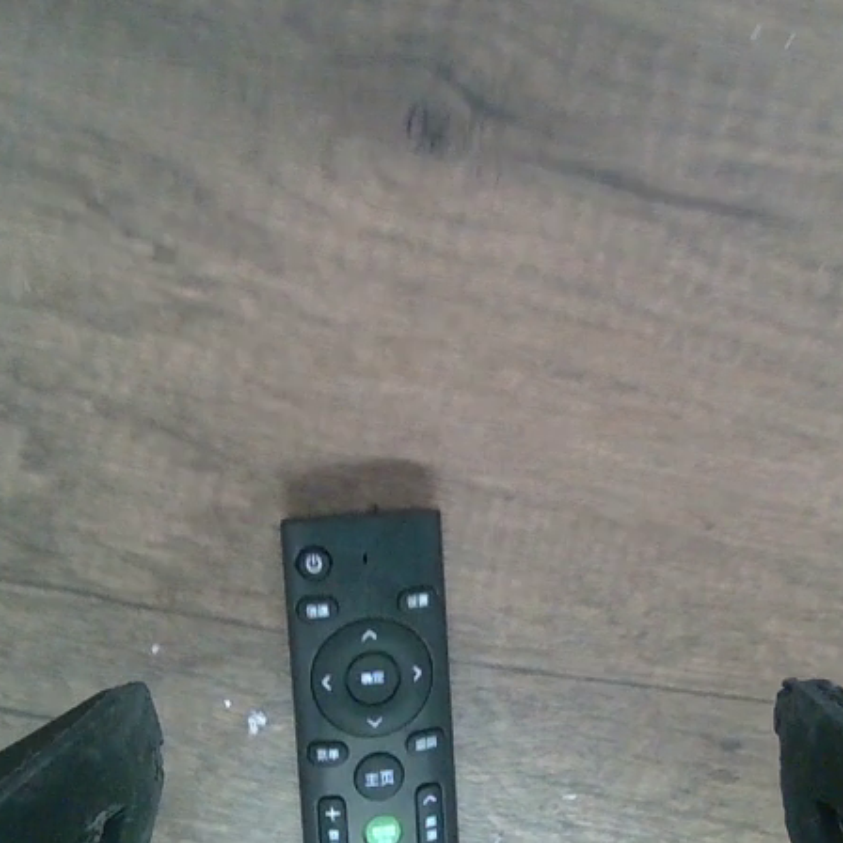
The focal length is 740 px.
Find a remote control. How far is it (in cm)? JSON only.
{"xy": [364, 572], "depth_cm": 18.0}
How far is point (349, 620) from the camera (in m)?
0.180
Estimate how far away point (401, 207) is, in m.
0.191
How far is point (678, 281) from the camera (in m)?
0.204
